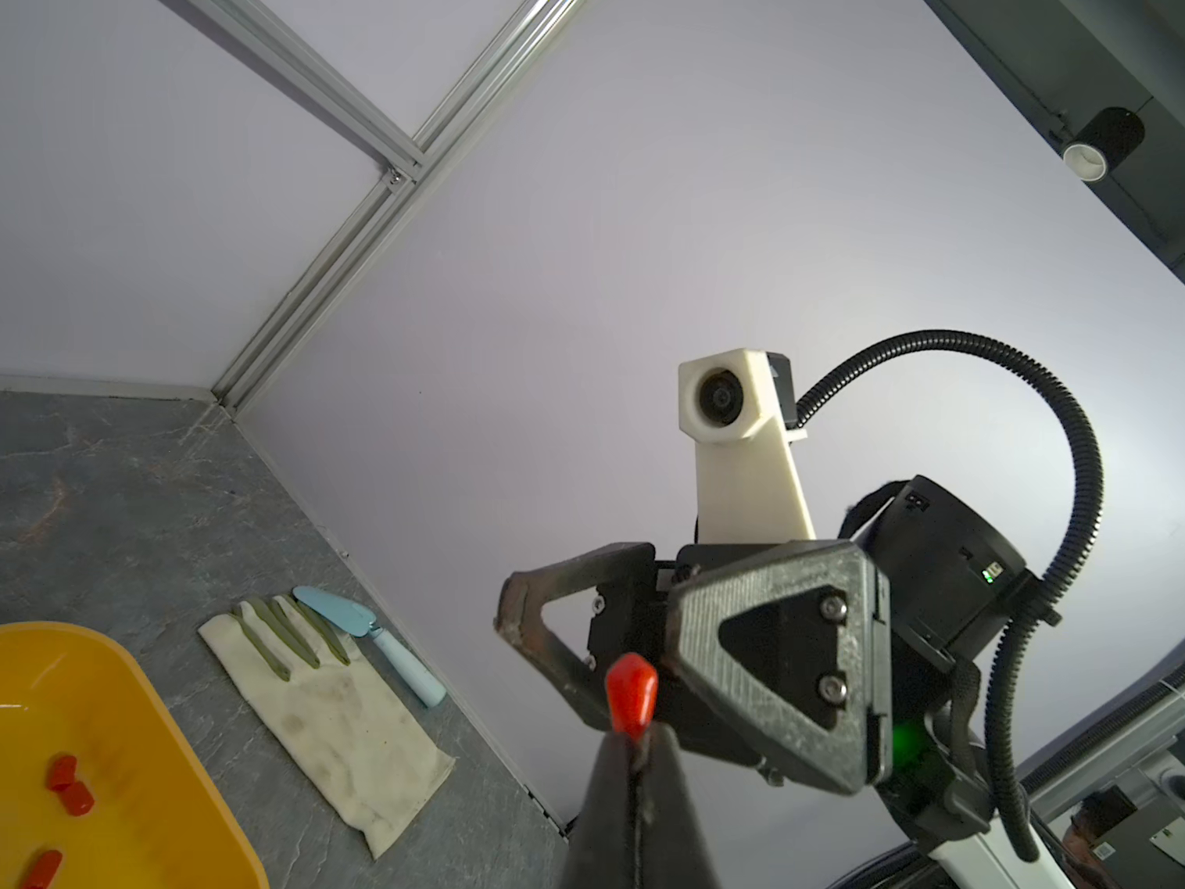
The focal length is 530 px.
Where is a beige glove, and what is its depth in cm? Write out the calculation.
Location: (355, 740)
Edge pixels: (243, 603), (417, 812)
Size in pixels = √((417 - 243)² + (812 - 603)²) = 272 px
Actual size ≈ 25.2 cm
Depth = focal length · actual size / size in pixels = 530 · 25.2 / 272 = 49.1 cm
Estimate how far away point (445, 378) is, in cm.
69.4
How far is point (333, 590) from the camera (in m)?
0.623
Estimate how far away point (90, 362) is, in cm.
55.8
